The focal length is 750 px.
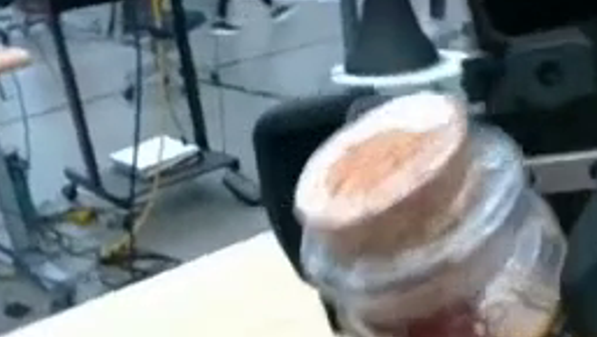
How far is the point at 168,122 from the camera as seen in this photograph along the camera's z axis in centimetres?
367.2

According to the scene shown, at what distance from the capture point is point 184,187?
3.285 m

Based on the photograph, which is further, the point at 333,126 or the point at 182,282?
the point at 182,282

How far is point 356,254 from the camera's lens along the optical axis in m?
0.118

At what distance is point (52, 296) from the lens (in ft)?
8.147

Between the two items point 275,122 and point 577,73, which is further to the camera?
point 275,122

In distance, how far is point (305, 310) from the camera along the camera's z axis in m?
0.421

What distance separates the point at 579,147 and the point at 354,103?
63mm

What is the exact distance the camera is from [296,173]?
230 millimetres

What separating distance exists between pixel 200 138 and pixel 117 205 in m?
0.498

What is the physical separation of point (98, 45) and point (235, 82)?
86.9 centimetres

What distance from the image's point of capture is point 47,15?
293.5 cm

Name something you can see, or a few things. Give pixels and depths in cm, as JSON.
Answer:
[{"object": "jar", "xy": [435, 266], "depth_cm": 11.2}]

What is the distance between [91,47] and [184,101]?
0.688 meters

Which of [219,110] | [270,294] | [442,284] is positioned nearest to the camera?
[442,284]

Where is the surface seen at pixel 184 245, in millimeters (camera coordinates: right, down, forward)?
(-406, 279, 2709)

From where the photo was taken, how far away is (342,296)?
0.124m

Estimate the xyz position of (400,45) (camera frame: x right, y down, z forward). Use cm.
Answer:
(27.3, -32.0, 204.1)
